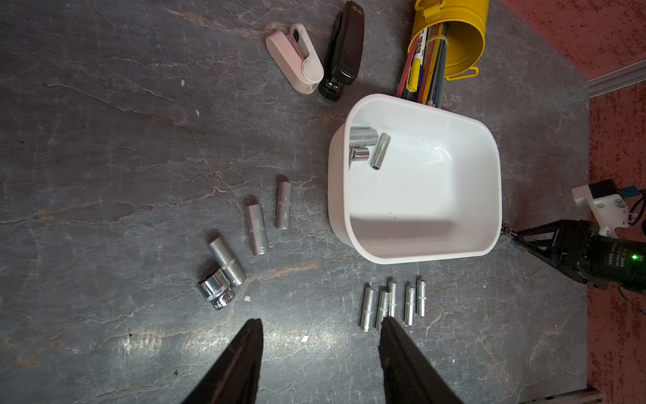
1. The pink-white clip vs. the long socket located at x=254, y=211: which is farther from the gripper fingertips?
pink-white clip
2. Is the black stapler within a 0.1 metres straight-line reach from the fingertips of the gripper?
No
